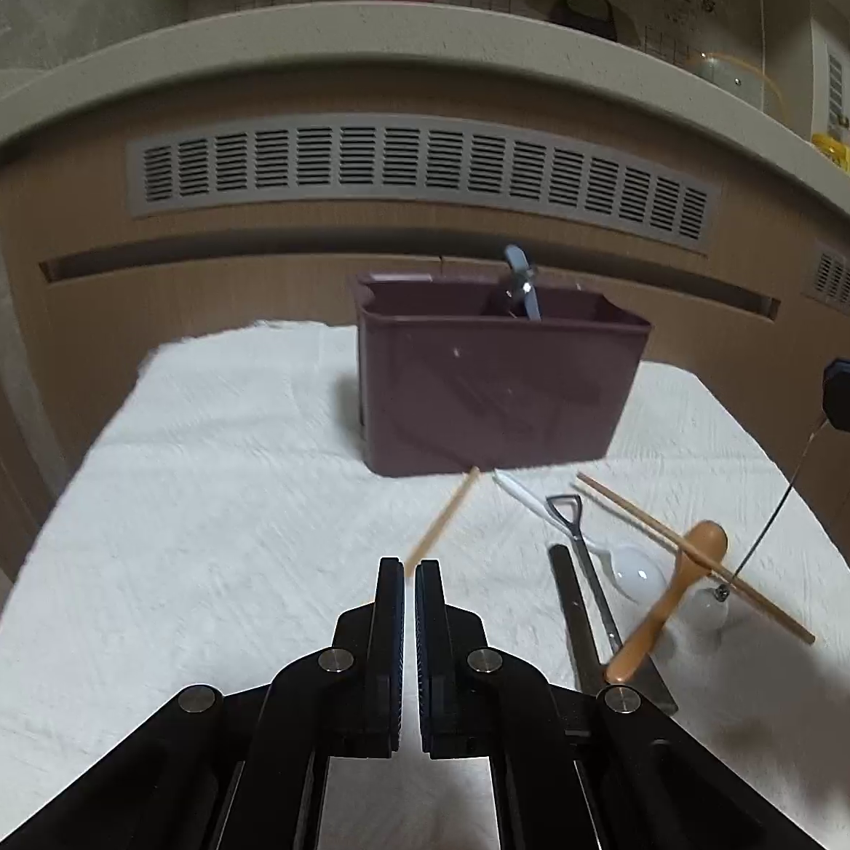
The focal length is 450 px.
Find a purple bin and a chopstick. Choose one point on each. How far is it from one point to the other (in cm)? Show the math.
Purple bin: pixel (491, 403), depth ~ 25.6 cm
Chopstick: pixel (440, 520), depth ~ 25.4 cm
Difference across the image ~ 7.4 cm
Depth difference = 25.6 - 25.4 = 0.2 cm
Total distance = sqrt(difference across the image**2 + depth difference**2) = sqrt(7.4**2 + 0.2**2) = 7.4 cm
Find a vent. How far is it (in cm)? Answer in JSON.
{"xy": [418, 169], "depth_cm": 32.7}
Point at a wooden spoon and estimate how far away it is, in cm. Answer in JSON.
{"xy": [674, 593], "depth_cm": 21.1}
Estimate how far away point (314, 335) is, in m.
0.407
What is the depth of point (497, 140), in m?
0.310
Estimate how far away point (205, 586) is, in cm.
20.5
